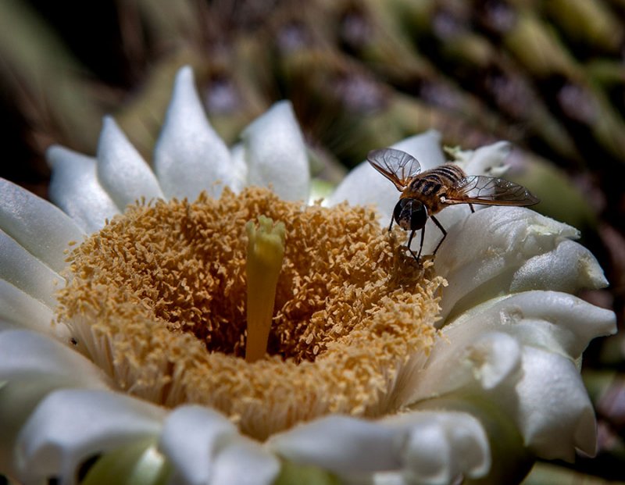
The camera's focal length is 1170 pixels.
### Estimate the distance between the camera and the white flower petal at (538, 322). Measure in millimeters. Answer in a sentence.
The white flower petal at (538, 322) has a depth from the camera of 144mm.

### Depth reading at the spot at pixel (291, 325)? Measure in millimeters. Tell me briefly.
The spot at pixel (291, 325) sits 171mm from the camera.

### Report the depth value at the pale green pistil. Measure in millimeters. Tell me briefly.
The pale green pistil sits 159mm from the camera.

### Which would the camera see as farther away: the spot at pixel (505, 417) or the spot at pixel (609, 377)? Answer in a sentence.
In terms of distance to the camera, between the spot at pixel (505, 417) and the spot at pixel (609, 377) the larger belongs to the spot at pixel (609, 377).

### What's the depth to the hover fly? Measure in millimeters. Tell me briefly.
The hover fly appears at a camera distance of 158mm.

